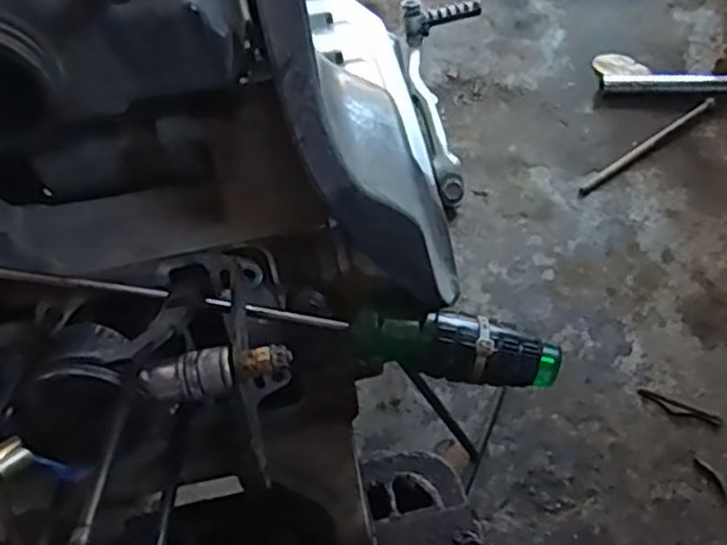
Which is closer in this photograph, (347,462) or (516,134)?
(347,462)

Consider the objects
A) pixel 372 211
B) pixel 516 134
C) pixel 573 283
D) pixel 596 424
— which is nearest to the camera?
pixel 372 211

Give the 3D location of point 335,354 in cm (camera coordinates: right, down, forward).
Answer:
(-1.4, 4.5, 39.0)

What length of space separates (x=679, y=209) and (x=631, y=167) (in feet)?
0.284

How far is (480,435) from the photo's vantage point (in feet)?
2.425

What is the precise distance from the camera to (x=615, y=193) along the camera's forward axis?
2.932 ft

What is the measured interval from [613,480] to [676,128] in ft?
1.650

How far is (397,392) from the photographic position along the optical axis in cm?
77.3

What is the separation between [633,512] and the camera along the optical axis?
675 millimetres

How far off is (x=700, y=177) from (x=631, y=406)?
349 mm

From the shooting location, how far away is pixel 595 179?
0.910 meters

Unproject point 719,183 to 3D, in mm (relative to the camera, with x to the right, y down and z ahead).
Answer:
(466, -116, 883)

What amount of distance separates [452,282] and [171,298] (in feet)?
0.445

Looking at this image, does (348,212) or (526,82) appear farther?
(526,82)

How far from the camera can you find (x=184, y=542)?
0.454 metres

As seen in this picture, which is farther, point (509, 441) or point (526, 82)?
point (526, 82)

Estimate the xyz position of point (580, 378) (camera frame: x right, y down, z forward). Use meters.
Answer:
(0.243, 0.119, 0.759)

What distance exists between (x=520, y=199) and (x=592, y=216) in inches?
3.70

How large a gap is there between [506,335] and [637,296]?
528mm

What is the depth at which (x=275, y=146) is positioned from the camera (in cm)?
35.9

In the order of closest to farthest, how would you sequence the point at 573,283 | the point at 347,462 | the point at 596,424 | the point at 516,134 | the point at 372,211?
1. the point at 372,211
2. the point at 347,462
3. the point at 596,424
4. the point at 573,283
5. the point at 516,134

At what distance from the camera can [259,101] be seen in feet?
1.205

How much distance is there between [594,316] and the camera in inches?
31.42
